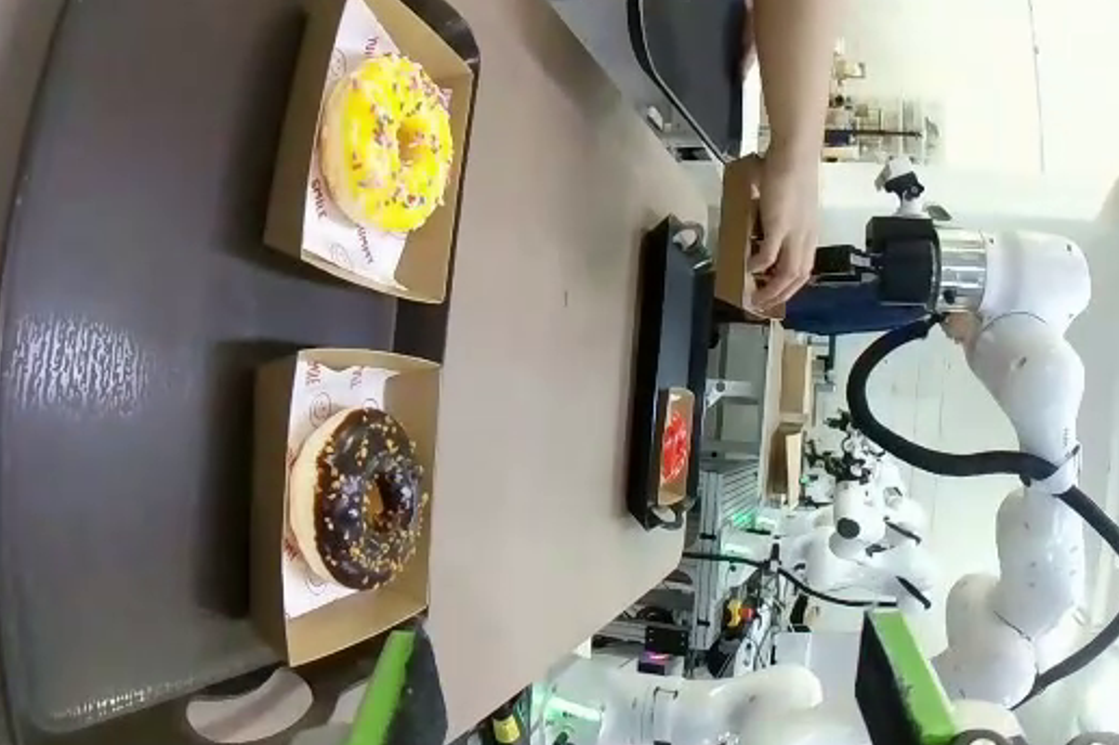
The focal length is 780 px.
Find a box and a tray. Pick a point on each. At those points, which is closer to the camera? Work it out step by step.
Box: at (425, 267), depth ~ 42.7 cm
Tray: at (674, 267), depth ~ 98.7 cm
Compare the depths: 42.7 < 98.7
Closer to the camera: box
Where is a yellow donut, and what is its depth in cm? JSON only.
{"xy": [386, 122], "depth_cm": 35.7}
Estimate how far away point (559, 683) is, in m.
1.095
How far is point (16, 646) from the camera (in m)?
0.202
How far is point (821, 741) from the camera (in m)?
0.970
